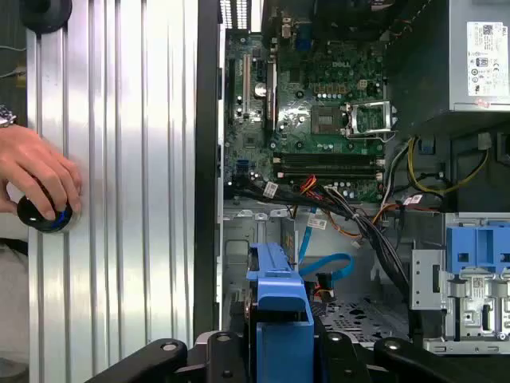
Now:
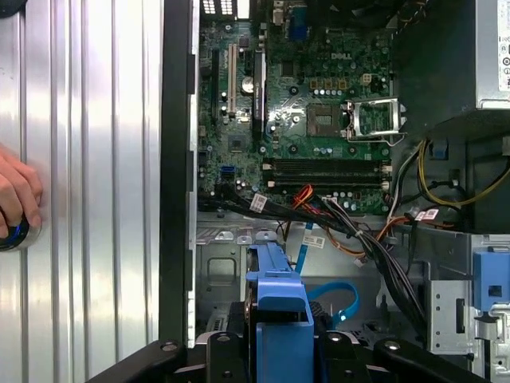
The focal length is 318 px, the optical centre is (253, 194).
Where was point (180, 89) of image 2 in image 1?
[210, 96]
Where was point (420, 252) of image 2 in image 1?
[407, 231]
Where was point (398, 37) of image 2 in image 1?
[391, 48]
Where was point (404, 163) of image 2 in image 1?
[396, 157]
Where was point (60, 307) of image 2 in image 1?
[97, 283]
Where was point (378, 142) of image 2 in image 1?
[373, 139]
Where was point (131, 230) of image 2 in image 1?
[158, 216]
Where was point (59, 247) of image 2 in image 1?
[96, 231]
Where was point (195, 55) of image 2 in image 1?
[222, 68]
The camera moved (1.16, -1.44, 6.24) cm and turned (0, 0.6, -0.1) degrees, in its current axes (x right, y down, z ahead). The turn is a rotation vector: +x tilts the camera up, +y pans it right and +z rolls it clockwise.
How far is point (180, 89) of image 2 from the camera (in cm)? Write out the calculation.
Match in image 1: (210, 96)
Lens distortion: small
Corrected for the turn = (210, 96) rotated by (0, -0.6, 0.1) degrees = (207, 96)
Disparity in x = 207 - 180 = 27 px
Pixels from centre = 207 - 253 = -46 px
Depth = (focal length * move right - pixels from centre * move ahead) / disparity = (318 * 1.16 - (-46) * 6.24) / 27 = (368.88 - (-287.04)) / 27 = 655.92 / 27 = 24.3 cm
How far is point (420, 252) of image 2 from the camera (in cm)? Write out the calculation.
Match in image 1: (407, 231)
Lens distortion: small
Corrected for the turn = (407, 231) rotated by (0, -0.6, 0.1) degrees = (403, 231)
Disparity in y = 231 - 252 = -21 px
Pixels from centre = 231 - 194 = 37 px
Depth = (focal length * move down - pixels from centre * move ahead) / disparity = (318 * (-1.44) - 37 * 6.24) / (-21) = (-457.92 - 230.88) / (-21) = -688.8 / (-21) = 32.8 cm
